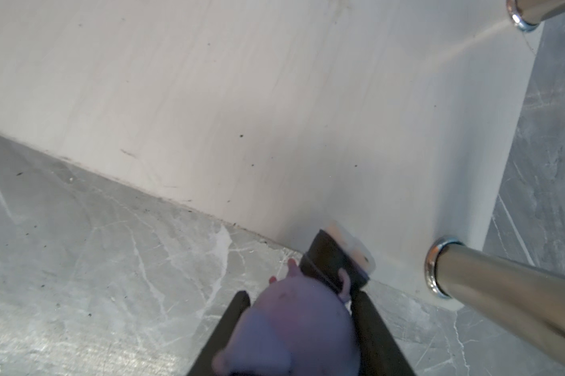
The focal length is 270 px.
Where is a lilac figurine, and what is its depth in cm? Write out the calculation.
Position in the image: (292, 343)
Edge pixels: (234, 328), (354, 328)
Apparent span = 354 − 234 = 120 px
Real span ≈ 3.3 cm
Distance = focal length × real span / apparent span = 270 × 3.3 / 120 = 7.4 cm
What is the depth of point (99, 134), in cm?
9.9
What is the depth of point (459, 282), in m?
0.127
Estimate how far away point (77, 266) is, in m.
0.149
